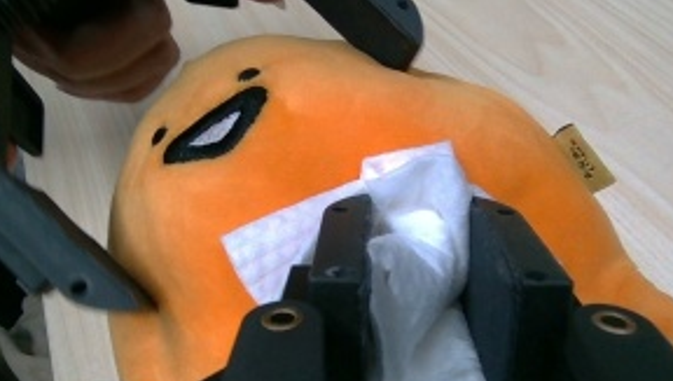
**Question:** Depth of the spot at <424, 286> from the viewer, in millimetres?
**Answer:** 80 mm

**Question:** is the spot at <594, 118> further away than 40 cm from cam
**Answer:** No

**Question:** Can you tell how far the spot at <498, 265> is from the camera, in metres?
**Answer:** 0.069 m

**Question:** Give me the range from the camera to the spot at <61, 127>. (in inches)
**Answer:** 10.8 in

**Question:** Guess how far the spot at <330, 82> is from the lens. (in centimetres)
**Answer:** 12.3 cm

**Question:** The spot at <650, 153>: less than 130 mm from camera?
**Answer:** No

